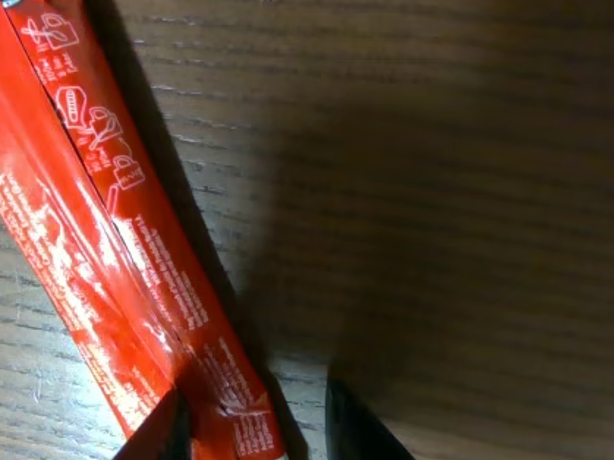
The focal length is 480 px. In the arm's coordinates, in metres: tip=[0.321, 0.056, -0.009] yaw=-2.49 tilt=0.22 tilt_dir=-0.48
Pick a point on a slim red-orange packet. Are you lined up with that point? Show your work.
Slim red-orange packet: at (2, 50)
Going straight down, the gripper lands at: (245, 425)
Error right in the image ≈ -0.039 m
Error up in the image ≈ 0.070 m
Image right, in the arm's axes = (cos(yaw), sin(yaw)) = (cos(-2.49), sin(-2.49)) = (-0.795, -0.606)
Image up, in the arm's axes = (-sin(yaw), cos(yaw)) = (0.606, -0.795)
Move = error right × image right + error up × image up = -0.039 × (-0.795, -0.606) + 0.070 × (0.606, -0.795) = (0.073, -0.032) m
New position = tip + move = (0.321, 0.056) + (0.073, -0.032) = (0.394, 0.024) m
Length of the move = √(0.073² + (-0.032)²) = 0.080 m
Lined up (within 0.02 m)? 0.080 ≥ 0.02, so no
